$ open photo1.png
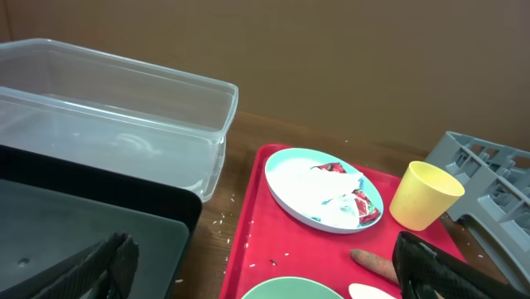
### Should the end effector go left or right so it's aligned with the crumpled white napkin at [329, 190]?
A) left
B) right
B)

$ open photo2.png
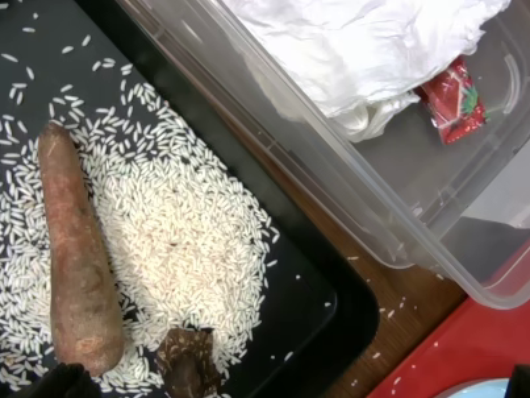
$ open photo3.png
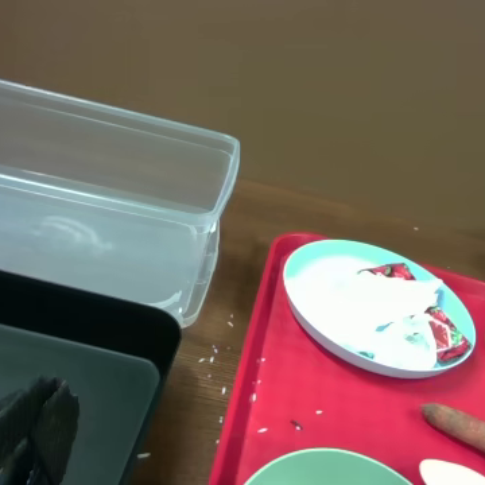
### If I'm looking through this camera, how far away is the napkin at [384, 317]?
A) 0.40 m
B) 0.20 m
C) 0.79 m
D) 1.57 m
A)

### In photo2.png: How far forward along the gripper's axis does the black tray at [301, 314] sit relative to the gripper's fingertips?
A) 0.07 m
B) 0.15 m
B)

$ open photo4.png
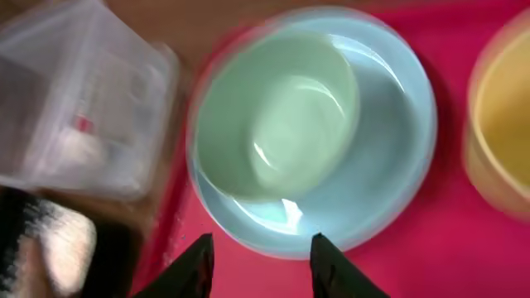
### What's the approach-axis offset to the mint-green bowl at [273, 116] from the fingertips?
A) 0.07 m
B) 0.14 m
B)

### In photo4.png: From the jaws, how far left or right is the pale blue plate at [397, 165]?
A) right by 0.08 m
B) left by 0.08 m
A)

